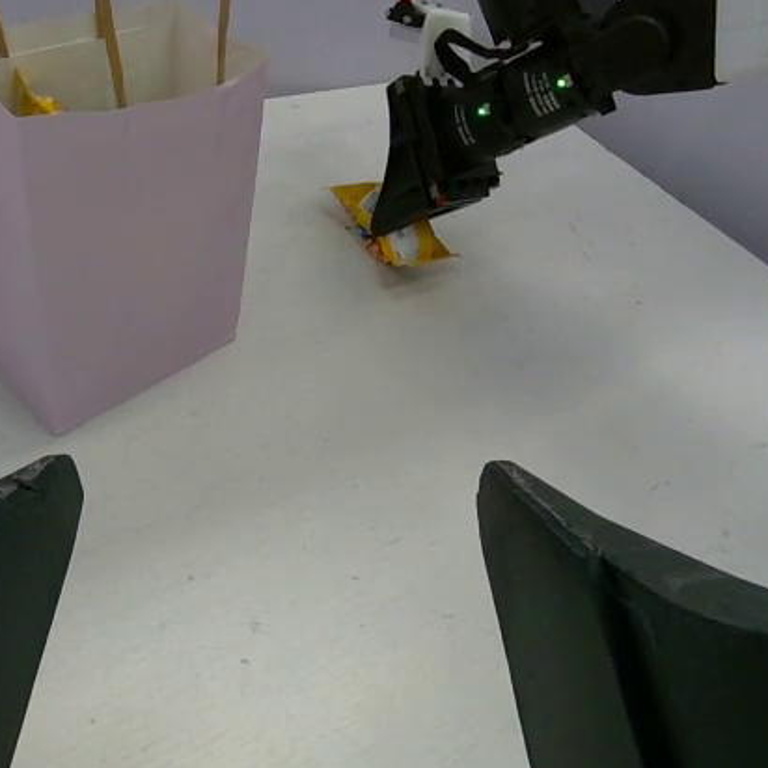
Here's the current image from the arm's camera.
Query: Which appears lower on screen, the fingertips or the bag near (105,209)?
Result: The fingertips are lower in the photo.
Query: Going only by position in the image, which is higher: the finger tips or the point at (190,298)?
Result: In the image, the point at (190,298) appears higher than the finger tips.
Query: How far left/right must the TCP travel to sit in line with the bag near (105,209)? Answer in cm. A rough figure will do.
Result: 9 centimeters left or so.
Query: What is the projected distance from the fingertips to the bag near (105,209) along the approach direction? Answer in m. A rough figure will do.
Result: Roughly 0.22 meters.
